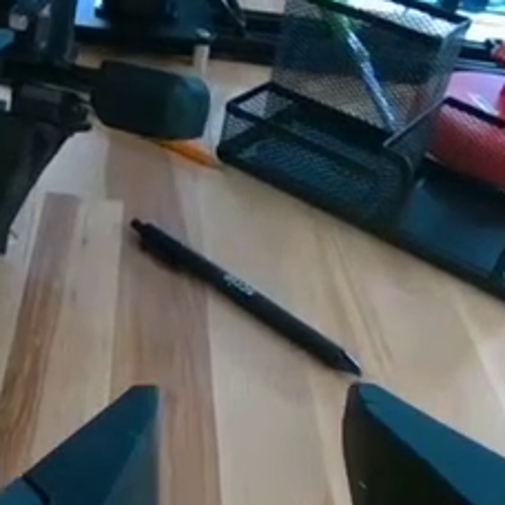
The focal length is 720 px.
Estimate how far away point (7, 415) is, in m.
0.283
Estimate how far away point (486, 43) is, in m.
0.655
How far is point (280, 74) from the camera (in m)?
0.480
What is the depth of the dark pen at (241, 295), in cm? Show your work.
Physical size ≈ 13.9 cm
Endpoints: (133, 227), (360, 370)
Size in pixels = √((360 − 133)² + (370 − 227)²) = 268 px
Depth = focal length × physical size ÷ size in pixels = 720 × 13.9 ÷ 268 = 37.3 cm
